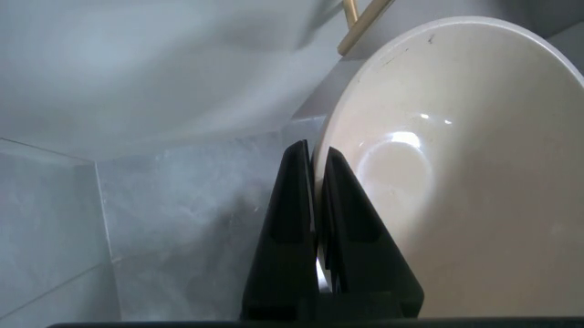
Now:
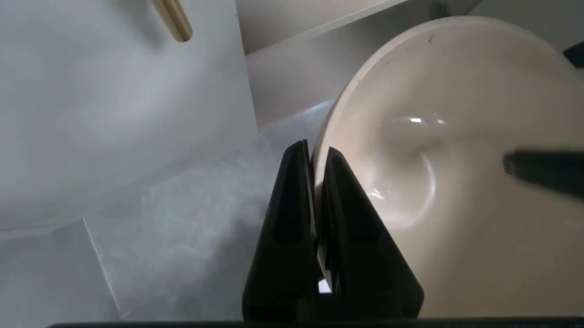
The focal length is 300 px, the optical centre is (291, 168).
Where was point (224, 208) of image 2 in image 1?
[229, 183]
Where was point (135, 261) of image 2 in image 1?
[136, 214]
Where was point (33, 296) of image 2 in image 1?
[57, 222]
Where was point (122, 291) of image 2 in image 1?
[117, 238]
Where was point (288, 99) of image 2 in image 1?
[310, 103]
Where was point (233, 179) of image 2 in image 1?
[242, 159]
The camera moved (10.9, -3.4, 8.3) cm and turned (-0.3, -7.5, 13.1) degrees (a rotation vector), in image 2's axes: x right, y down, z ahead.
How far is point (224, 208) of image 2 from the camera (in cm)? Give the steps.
Match in image 1: (229, 183)
Lens distortion: small
With the camera's turn undone = (229, 183) rotated by (0.3, 7.5, -13.1) degrees = (273, 190)
Shift in x = 273 − 224 = 49 px
Pixels from centre = 273 − 291 = -18 px
Depth = (focal length × move right − pixels from centre × move ahead) ÷ shift = (300 × 10.9 − (-18) × 8.3) ÷ 49 = (3270 − (-149.4)) ÷ 49 = 3419.4 ÷ 49 = 69.8 cm
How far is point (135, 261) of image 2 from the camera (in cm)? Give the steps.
Match in image 1: (136, 214)
Lens distortion: small
With the camera's turn undone = (136, 214) rotated by (0.3, 7.5, -13.1) degrees = (196, 238)
Shift in x = 196 − 135 = 61 px
Pixels from centre = 196 − 291 = -95 px
Depth = (focal length × move right − pixels from centre × move ahead) ÷ shift = (300 × 10.9 − (-95) × 8.3) ÷ 61 = (3270 − (-788.5)) ÷ 61 = 4058.5 ÷ 61 = 66.5 cm
